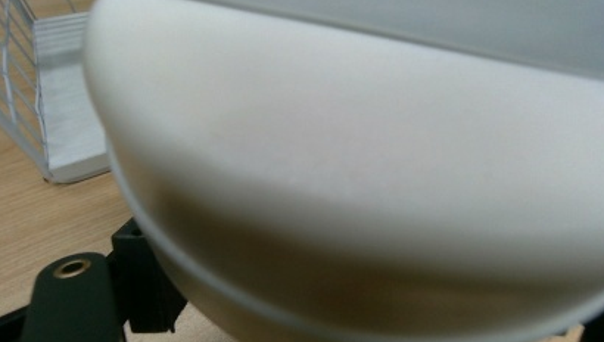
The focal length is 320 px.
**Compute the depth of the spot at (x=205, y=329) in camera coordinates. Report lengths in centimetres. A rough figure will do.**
12

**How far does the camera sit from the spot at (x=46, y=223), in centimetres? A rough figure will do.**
15

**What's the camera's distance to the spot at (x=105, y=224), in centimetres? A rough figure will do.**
15

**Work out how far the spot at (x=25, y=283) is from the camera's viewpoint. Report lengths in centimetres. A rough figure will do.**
13

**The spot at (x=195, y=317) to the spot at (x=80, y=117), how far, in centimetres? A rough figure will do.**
12

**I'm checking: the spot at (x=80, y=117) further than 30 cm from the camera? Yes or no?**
no

